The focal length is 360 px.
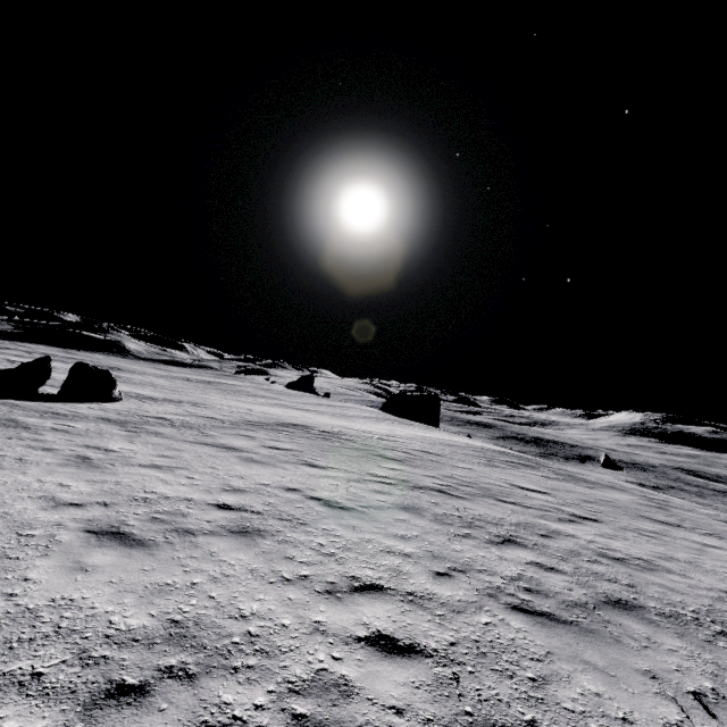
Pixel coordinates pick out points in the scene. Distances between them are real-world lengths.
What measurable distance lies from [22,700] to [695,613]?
838 centimetres

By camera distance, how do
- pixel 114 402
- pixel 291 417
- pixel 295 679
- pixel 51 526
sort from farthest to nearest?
pixel 291 417 > pixel 114 402 > pixel 51 526 > pixel 295 679

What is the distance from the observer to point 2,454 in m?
7.62

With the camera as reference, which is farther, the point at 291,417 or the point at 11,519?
the point at 291,417

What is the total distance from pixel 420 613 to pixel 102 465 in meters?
7.47

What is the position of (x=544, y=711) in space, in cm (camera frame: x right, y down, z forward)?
(159, 305, 318)

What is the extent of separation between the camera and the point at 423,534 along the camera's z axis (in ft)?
23.2

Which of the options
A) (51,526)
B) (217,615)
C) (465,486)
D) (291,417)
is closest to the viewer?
(217,615)

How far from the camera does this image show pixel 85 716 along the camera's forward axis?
8.08ft

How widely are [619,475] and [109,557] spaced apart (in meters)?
97.5

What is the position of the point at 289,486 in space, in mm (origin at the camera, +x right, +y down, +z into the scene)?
(-1764, 2922, 8617)

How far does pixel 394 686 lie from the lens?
3.16 m

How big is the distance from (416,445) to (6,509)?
18.5 metres

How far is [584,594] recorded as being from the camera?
5629 mm

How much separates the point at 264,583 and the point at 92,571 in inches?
74.2

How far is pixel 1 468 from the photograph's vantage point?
6.80 metres

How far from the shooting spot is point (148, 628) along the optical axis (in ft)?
11.0

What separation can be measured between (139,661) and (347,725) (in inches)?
69.0

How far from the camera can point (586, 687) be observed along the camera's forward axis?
3584 millimetres

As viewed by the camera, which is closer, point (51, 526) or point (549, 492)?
point (51, 526)

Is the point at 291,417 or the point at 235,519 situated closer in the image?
the point at 235,519

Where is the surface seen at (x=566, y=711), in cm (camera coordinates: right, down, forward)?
(180, 310, 323)

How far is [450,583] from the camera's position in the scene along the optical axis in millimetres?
5238
